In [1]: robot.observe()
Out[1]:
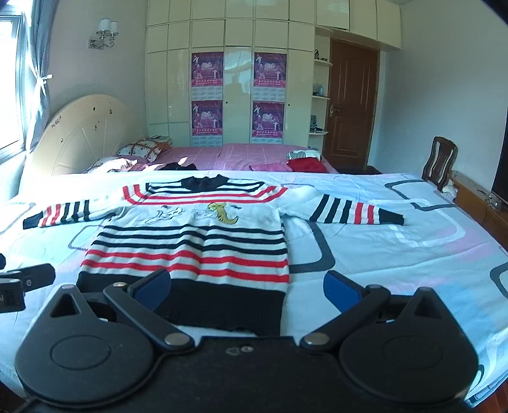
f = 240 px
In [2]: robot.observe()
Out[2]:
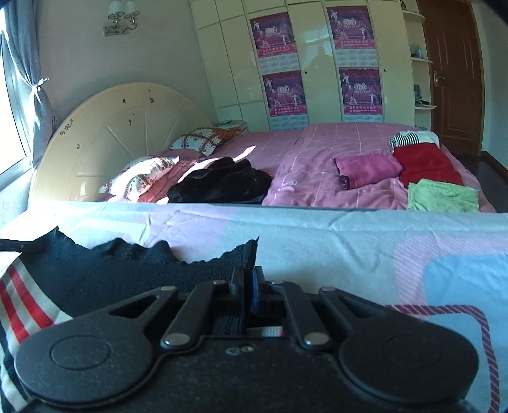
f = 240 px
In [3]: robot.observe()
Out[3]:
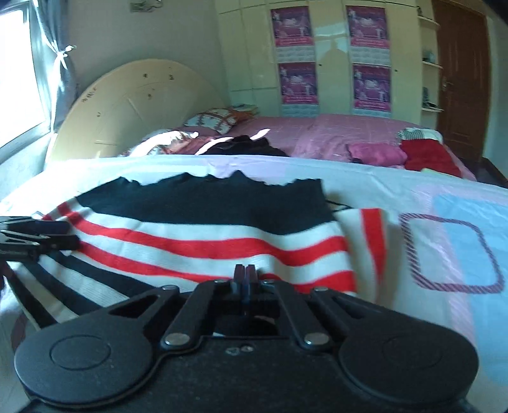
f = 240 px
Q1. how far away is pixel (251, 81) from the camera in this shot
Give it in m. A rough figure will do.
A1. 2.2

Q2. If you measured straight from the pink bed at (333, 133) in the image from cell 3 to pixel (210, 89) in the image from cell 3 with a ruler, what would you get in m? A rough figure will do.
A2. 1.4

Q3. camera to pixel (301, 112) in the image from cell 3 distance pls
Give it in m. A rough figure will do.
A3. 2.3

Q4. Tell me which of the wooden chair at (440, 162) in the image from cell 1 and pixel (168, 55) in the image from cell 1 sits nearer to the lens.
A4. wooden chair at (440, 162) in the image from cell 1

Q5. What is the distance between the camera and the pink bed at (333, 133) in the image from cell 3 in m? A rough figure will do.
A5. 1.2

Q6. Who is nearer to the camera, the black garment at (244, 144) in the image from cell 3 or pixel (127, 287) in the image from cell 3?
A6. pixel (127, 287) in the image from cell 3

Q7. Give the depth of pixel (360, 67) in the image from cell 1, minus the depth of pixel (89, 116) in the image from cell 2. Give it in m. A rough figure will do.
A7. 1.6

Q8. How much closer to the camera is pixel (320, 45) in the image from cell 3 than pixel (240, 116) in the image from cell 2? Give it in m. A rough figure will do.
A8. 0.6

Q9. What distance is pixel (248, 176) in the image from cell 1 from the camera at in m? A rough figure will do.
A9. 0.8

